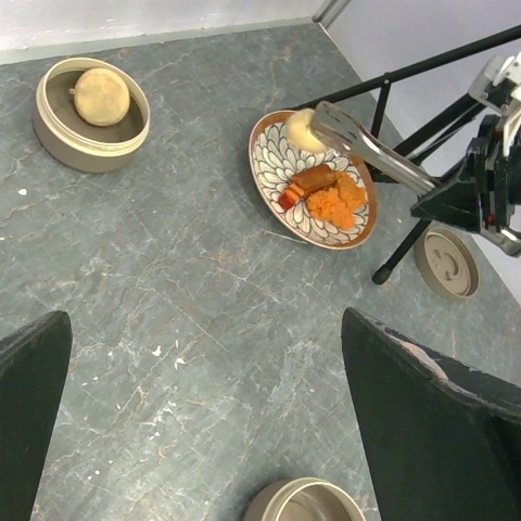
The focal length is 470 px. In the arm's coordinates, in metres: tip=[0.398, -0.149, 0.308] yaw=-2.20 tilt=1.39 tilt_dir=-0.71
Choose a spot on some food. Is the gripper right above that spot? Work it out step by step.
Food: at (102, 91)
Going straight down, the gripper lands at: (63, 437)
Gap right in the image ≈ -0.014 m (measured parallel to the ground, though from here the point appears right of the landing spot)
Gap up in the image ≈ 0.331 m
Image right, in the arm's axes = (cos(yaw), sin(yaw)) = (cos(-2.20), sin(-2.20)) = (-0.589, -0.808)
Image up, in the arm's axes = (-sin(yaw), cos(yaw)) = (0.808, -0.589)
Move = gap right · image right + gap up · image up = -0.014 · (-0.589, -0.808) + 0.331 · (0.808, -0.589) = (0.276, -0.184) m
New position = tip + move = (0.398, -0.149) + (0.276, -0.184) = (0.674, -0.333) m
Length of the move = √(0.276² + (-0.184)²) = 0.332 m
Lined up (within 0.02 m)? 0.332 ≥ 0.02, so no
